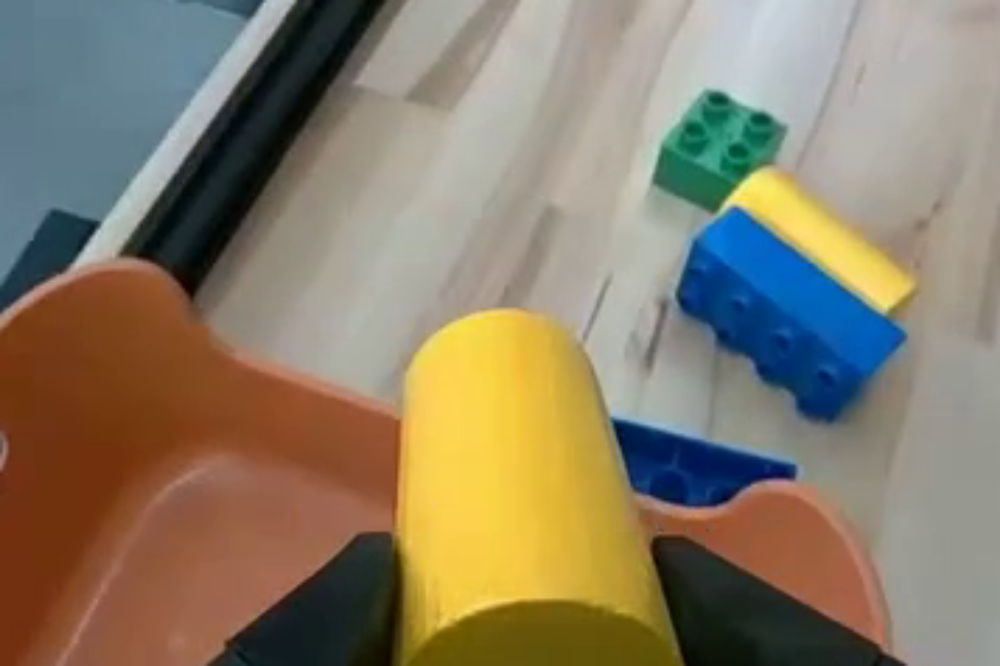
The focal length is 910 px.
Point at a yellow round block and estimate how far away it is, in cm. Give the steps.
Position in the image: (505, 465)
Endpoints: (399, 552), (651, 552)
Apparent span = 651 − 399 = 252 px
Actual span ≈ 2.6 cm
Depth = focal length × actual span ÷ apparent span = 910 × 2.6 ÷ 252 = 9.4 cm
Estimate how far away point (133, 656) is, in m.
0.249
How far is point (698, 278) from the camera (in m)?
0.278
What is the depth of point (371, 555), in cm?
9.6
